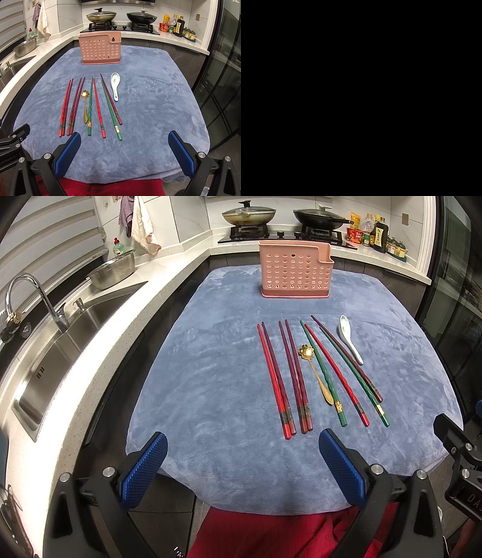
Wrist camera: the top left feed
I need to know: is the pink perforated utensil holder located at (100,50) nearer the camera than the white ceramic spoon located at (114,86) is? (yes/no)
No.
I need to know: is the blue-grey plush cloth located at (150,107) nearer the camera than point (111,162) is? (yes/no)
No.
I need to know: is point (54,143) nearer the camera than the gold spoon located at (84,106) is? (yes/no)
Yes.
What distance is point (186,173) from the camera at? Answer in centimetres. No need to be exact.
6 centimetres.
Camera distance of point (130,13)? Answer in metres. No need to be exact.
0.86 metres.
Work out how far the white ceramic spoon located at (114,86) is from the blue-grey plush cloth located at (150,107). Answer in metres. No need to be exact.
0.14 metres.
